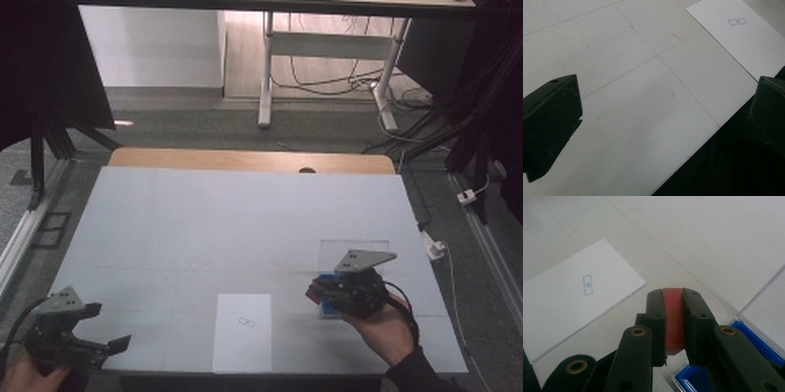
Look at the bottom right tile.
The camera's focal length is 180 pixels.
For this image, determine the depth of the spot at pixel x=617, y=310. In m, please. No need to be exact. Roughly 0.20m from the viewpoint.
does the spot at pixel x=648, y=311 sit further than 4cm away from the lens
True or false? True
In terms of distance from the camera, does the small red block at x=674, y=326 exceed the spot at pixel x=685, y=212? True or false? False
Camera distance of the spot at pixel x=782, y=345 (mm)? Somewhere near 171mm.
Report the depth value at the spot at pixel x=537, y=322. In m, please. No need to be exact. The camera is 0.20m from the spot at pixel x=537, y=322.
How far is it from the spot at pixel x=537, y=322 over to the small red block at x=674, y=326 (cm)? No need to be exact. Estimated: 18cm.
